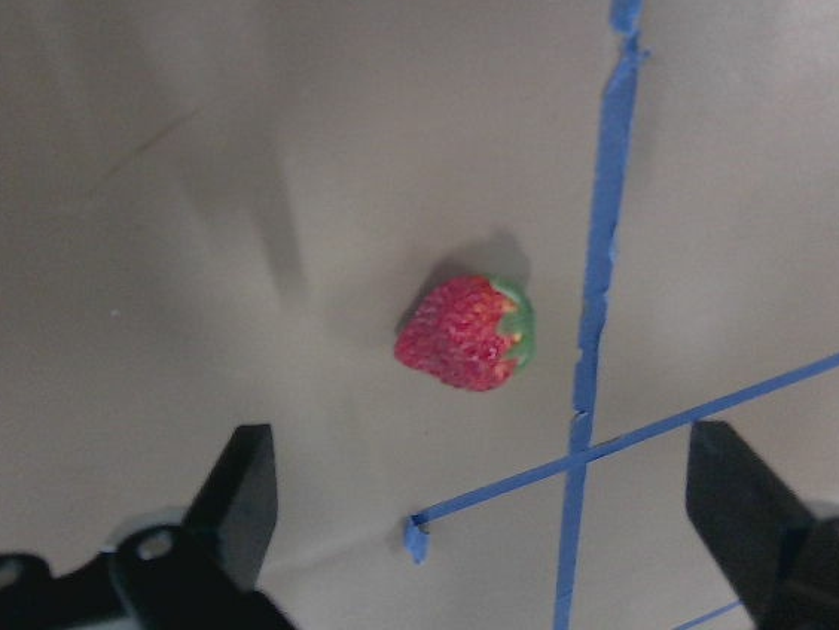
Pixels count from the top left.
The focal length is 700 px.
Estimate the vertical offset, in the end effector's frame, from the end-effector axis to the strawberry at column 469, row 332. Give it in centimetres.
1.9 up
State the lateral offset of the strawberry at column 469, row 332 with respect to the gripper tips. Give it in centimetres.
0.2 left
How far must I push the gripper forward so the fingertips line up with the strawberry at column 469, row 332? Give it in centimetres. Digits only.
2.1
